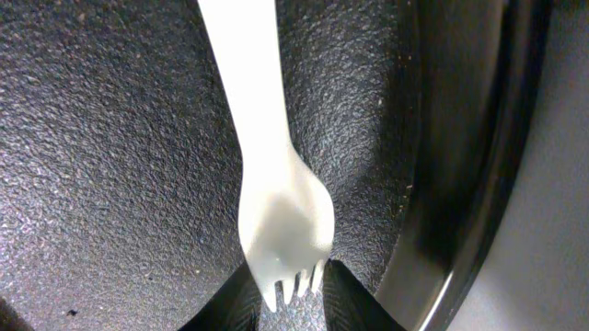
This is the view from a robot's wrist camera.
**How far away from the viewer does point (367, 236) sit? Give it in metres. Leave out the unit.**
0.097

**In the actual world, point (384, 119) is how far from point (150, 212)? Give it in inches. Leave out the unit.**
2.6

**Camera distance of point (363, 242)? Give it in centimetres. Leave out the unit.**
9.7

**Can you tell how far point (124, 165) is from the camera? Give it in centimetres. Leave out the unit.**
7.1

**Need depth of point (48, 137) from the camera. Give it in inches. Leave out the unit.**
2.6

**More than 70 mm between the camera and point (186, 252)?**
yes

